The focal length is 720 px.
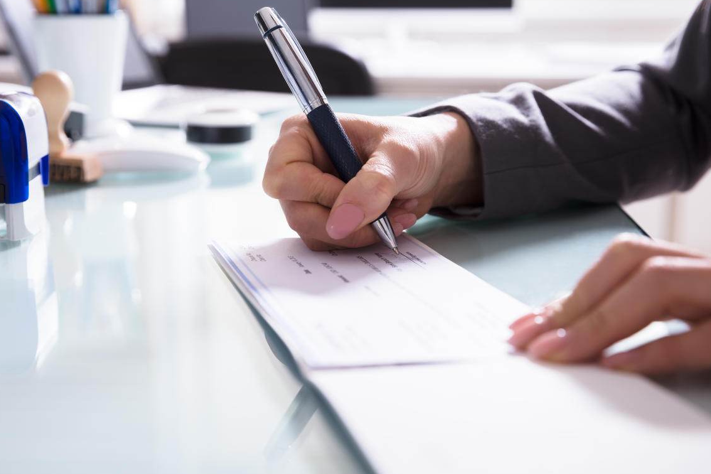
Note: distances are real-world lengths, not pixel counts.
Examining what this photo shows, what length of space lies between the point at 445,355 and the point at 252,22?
1.69m

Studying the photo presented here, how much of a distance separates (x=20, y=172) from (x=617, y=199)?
1.51 ft

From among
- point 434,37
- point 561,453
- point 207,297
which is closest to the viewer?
point 561,453

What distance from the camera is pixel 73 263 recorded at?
0.47 metres

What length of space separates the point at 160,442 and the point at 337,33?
7.41ft

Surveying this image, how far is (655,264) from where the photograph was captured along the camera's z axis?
31cm

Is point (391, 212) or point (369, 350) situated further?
point (391, 212)

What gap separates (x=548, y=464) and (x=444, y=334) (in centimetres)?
11

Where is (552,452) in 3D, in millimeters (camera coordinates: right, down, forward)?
(68, 74, 247)

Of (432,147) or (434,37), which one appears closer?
(432,147)

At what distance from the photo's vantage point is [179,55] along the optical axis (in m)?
1.69

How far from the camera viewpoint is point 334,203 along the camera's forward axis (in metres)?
0.46

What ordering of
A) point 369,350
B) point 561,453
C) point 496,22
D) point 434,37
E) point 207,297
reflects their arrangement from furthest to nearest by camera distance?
point 434,37, point 496,22, point 207,297, point 369,350, point 561,453

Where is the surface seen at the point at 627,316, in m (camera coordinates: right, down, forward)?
(0.11, 0.03, 0.30)

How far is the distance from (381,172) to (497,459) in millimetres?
240

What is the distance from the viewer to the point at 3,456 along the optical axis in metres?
0.25

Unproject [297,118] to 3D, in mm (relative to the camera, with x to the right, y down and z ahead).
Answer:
(-41, -85, 513)

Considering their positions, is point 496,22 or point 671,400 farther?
point 496,22

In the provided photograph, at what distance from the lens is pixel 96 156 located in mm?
680

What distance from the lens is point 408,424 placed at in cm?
26

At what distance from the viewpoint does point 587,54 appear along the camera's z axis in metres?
1.79

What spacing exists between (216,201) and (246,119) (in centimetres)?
21

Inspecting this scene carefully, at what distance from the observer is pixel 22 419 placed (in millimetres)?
280
